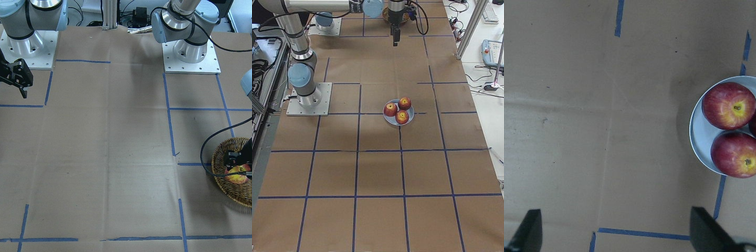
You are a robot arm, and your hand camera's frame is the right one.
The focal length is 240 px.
Tell me if the plate near column 698, row 142 is further right than the fingers. Return a boolean.
=> true
What forward distance along the gripper's axis separates the fingertips from the plate near column 698, row 142? Use cm.
=> approx. 29.9 cm
